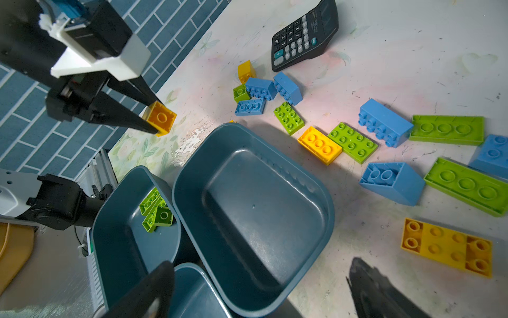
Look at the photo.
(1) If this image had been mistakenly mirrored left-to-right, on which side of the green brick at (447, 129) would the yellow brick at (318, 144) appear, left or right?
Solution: Right
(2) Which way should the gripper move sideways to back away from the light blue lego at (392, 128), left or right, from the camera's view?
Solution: Left
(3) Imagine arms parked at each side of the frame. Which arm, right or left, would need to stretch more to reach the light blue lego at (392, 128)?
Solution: Left
